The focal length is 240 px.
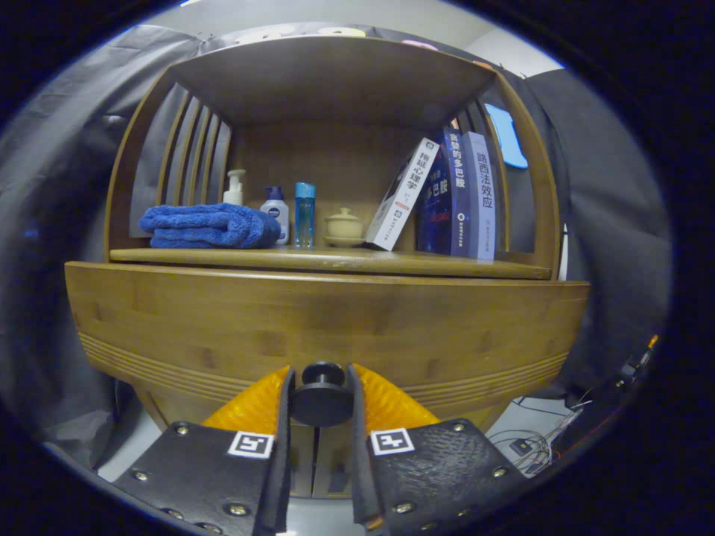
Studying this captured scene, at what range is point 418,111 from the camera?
439mm

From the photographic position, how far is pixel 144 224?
22.0cm

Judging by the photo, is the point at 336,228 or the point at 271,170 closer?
the point at 336,228

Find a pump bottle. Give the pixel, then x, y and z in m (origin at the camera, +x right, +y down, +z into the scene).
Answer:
(234, 187), at (-0.250, -0.198, 0.440)

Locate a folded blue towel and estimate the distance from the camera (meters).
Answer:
[208, 225], 0.239 meters

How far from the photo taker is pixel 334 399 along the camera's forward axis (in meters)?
0.108

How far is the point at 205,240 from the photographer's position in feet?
0.801

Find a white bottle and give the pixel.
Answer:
(275, 212)

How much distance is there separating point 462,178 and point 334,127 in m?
0.366

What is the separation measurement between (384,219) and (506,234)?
7.89 inches

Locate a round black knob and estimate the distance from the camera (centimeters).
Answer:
(322,394), 10.7 centimeters

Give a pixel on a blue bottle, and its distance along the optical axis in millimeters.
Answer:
[304, 214], 454 millimeters

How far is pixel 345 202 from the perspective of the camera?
0.549m

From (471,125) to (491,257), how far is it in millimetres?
299

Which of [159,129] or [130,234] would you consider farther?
[159,129]

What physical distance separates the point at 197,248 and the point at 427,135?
62.6cm

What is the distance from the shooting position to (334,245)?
45.5cm

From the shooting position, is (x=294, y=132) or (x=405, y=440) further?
(x=294, y=132)

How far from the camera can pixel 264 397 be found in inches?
3.71

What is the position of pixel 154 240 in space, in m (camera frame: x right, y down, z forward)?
(-0.258, -0.046, 0.233)

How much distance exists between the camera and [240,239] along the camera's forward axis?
25.2 cm

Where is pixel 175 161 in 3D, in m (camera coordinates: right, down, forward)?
(-0.298, -0.218, 0.289)

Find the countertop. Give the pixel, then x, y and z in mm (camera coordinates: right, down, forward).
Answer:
(331,260), at (-20, -6, 192)
